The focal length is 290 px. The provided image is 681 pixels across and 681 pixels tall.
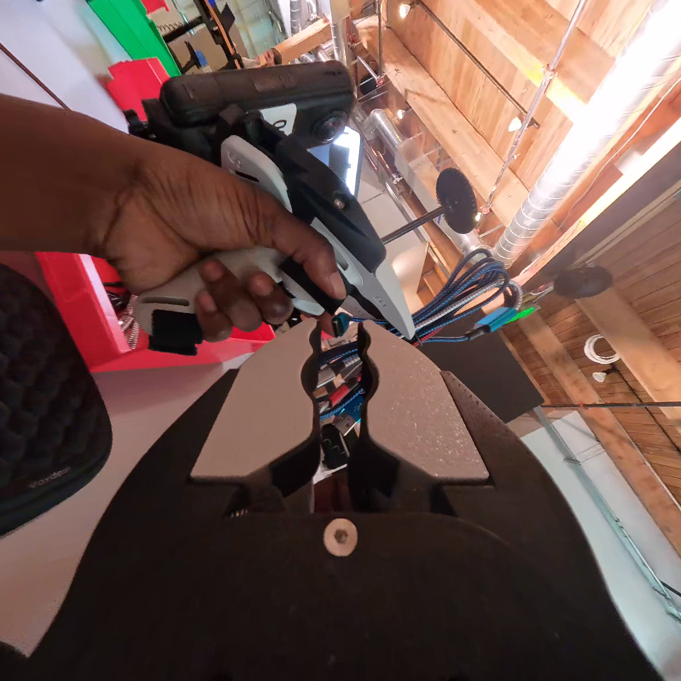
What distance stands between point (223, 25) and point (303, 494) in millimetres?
4865

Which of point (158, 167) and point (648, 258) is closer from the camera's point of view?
point (158, 167)

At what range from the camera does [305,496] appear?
34.5 cm

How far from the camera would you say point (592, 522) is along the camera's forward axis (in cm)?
393.3

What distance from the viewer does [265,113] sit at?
15.6 cm

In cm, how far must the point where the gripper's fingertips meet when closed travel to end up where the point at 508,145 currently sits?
416.3

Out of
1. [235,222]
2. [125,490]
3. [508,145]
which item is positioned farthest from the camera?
[508,145]

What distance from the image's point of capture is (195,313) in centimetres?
14.3

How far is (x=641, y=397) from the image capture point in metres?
3.109

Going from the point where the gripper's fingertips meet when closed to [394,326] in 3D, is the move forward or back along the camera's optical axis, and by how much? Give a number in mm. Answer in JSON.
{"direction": "forward", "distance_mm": 28}

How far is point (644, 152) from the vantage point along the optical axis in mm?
1770

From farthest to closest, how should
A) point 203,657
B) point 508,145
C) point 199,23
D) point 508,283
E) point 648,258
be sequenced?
1. point 199,23
2. point 508,145
3. point 648,258
4. point 508,283
5. point 203,657

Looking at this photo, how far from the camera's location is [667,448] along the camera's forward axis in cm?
309.9

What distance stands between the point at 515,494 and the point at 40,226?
180mm

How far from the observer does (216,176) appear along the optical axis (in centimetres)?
12.8

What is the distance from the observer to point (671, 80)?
1.566m

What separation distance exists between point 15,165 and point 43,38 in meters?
0.643

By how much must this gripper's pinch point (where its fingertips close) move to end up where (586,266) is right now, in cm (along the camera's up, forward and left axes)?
(64.9, 240.5, -219.5)

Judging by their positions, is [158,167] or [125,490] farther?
[158,167]

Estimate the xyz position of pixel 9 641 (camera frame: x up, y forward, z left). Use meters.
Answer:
(-0.155, 0.147, 0.170)

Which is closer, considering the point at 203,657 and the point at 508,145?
the point at 203,657

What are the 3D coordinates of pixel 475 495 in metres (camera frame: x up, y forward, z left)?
(-0.033, 0.061, -0.029)

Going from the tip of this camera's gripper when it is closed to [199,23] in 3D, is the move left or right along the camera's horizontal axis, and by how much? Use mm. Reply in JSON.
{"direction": "left", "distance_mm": 1679}

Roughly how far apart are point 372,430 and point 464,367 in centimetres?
70.7

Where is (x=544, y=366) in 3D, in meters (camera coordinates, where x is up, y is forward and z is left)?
(-0.420, 4.544, -3.246)

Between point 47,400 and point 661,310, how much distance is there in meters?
3.817

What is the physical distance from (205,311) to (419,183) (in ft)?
14.150
